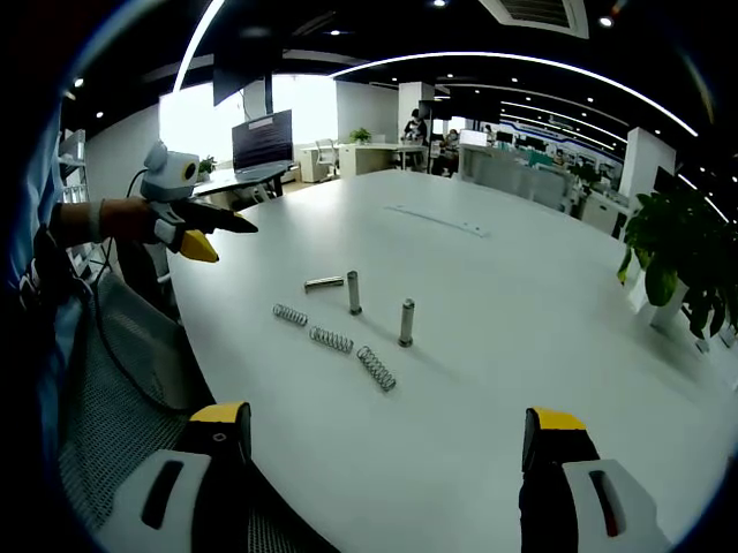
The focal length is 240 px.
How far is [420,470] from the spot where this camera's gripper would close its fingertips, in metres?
0.094

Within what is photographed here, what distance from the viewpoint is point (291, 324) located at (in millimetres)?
295

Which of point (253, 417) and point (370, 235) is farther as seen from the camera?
point (370, 235)

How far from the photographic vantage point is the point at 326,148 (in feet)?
12.208

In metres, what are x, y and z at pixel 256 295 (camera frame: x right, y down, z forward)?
(-0.190, 0.004, 0.342)

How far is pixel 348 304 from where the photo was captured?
1.068 feet

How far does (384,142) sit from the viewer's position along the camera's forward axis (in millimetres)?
4006

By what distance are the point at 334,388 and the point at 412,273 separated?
0.225 meters

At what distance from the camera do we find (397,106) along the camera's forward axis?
455.3cm

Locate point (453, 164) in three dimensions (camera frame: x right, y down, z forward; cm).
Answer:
(121.8, -214.4, 352.2)

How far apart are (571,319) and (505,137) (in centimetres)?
516.2

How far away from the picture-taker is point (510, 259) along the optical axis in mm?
430

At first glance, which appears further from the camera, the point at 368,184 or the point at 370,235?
the point at 368,184

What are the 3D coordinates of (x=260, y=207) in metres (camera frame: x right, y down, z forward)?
(-0.408, -0.290, 0.723)

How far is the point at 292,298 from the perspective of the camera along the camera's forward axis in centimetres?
33.6

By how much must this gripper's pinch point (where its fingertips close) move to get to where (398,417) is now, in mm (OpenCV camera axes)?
(12, 51, 75)

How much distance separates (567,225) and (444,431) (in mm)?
855

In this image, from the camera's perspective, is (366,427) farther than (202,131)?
No

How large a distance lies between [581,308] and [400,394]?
345 mm

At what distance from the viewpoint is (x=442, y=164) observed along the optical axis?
11.955ft

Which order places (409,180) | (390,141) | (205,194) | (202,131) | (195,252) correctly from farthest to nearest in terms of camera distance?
(390,141), (202,131), (409,180), (205,194), (195,252)

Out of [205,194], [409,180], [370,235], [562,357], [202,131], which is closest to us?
[562,357]

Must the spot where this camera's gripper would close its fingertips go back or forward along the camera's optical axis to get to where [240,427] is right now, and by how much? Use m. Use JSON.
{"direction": "back", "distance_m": 0.051}

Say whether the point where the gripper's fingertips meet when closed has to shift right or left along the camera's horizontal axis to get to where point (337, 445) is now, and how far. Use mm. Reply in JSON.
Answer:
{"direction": "left", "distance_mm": 41}

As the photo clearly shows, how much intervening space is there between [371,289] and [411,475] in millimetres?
251

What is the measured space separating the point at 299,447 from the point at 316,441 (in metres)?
0.017

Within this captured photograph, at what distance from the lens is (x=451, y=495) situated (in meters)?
0.138
